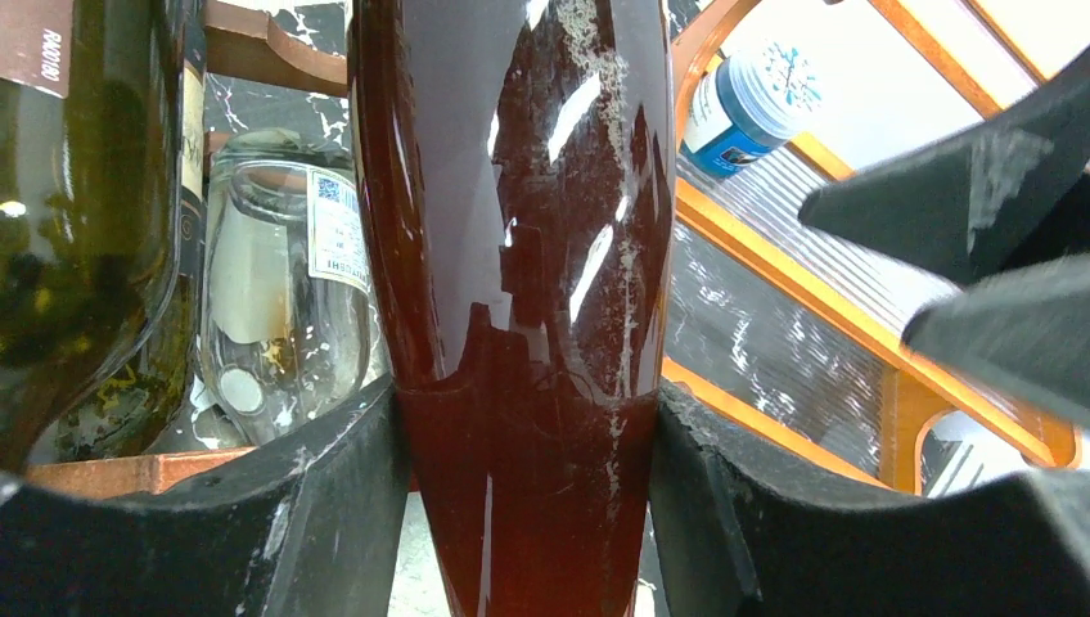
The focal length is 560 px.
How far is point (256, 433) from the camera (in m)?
0.327
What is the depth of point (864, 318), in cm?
41.4
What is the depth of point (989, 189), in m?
0.189
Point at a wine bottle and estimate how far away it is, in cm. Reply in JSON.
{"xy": [512, 125], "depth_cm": 9.0}
